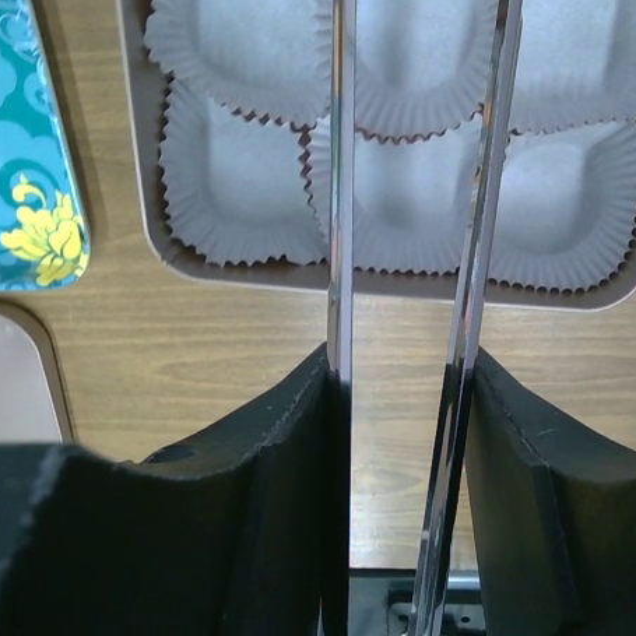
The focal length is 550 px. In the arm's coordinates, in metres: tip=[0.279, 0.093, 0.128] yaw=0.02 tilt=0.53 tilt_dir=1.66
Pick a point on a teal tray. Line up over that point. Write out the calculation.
Teal tray: at (16, 222)
Spot straight below the gripper: (403, 281)
Gap right in the picture ≈ -0.180 m
Gap up in the picture ≈ 0.017 m
Picture right, in the arm's axes = (cos(yaw), sin(yaw)) = (cos(0.02), sin(0.02)) = (1.000, 0.020)
Picture up, in the arm's axes = (-sin(yaw), cos(yaw)) = (-0.020, 1.000)
Move = gap right * picture right + gap up * picture up = -0.180 * (1.000, 0.020) + 0.017 * (-0.020, 1.000) = (-0.180, 0.013) m
Target = tip + move = (0.279, 0.093) + (-0.180, 0.013) = (0.099, 0.106) m
Length of the move = sqrt((-0.180)^2 + 0.013^2) = 0.180 m
Lined up to begin with (within 0.02 m)? 0.180 >= 0.02, so no
